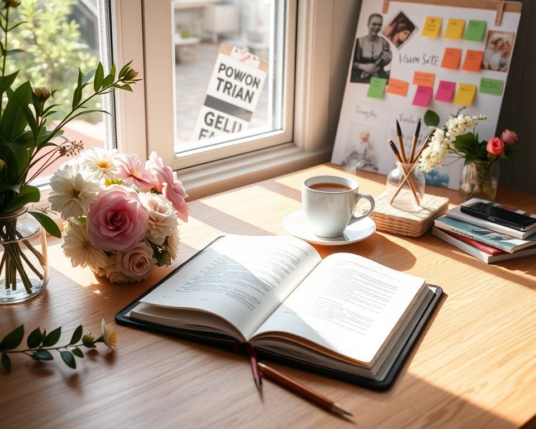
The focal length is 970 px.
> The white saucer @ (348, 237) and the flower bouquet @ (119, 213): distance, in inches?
Just about 15.2 in.
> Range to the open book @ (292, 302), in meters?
1.283 m from the camera.
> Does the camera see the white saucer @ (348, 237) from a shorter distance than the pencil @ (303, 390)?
no
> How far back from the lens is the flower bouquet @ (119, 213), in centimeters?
I'd say 131.8 cm.
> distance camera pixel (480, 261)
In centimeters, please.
About 148.2 cm from the camera.
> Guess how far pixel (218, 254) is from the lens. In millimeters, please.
That's 1408 mm.
